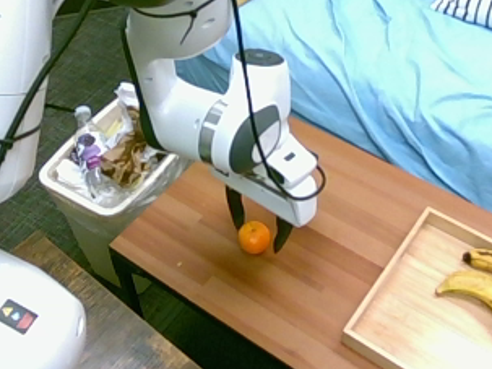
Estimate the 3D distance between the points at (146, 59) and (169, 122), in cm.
13.6
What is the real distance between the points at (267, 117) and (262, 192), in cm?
19.9
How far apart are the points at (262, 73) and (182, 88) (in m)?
0.108
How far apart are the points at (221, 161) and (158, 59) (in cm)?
18.7
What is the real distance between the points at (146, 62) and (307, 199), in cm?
34.8
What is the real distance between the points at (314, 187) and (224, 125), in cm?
20.7
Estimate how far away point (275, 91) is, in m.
0.879
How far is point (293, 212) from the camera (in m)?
0.983
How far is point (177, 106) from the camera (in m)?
0.858
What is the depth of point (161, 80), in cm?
78.7
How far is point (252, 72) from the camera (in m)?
0.866
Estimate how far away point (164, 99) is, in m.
0.823
